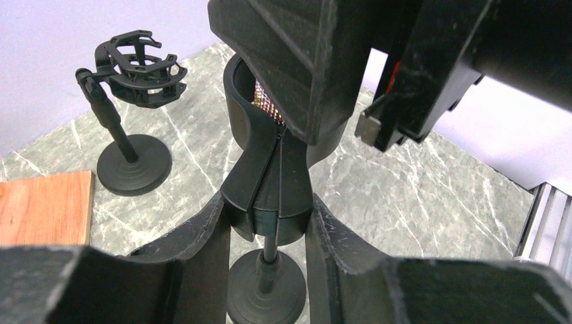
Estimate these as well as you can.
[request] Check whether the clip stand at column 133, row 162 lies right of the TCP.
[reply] no
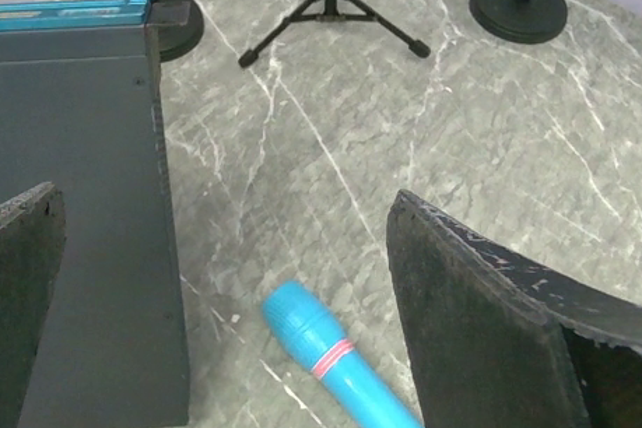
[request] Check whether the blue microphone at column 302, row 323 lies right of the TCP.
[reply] yes
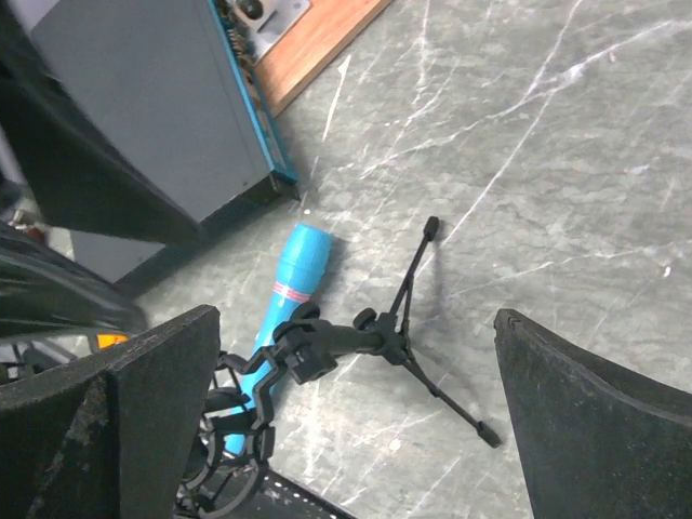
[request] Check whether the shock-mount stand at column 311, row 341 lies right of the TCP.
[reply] no
